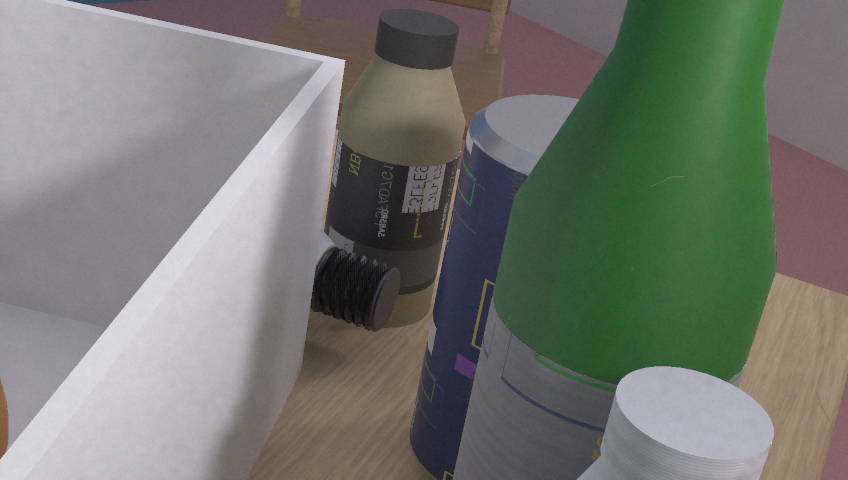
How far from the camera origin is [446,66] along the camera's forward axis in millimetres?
465

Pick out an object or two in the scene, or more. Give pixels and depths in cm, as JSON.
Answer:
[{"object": "bottle", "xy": [400, 156], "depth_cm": 46.4}]

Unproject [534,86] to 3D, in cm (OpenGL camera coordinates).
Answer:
(32.2, 44.7, -367.5)

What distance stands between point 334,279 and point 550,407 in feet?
0.635

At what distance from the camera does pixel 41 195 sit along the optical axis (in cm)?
44.1

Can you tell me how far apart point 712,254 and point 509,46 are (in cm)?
378.2

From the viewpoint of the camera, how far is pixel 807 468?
0.458m

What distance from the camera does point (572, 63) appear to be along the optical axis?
3.933 m

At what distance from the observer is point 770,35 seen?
25.3 centimetres

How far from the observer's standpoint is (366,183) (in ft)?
1.548

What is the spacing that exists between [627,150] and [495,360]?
0.197 ft

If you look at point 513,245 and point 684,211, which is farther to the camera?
point 513,245

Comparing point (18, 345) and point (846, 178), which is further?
point (846, 178)

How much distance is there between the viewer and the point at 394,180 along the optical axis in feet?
1.538

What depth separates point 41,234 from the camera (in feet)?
1.470

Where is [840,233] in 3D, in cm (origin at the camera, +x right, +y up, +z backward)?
(101.2, 1.6, -306.9)

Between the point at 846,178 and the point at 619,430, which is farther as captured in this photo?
the point at 846,178

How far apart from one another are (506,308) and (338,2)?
3.915m
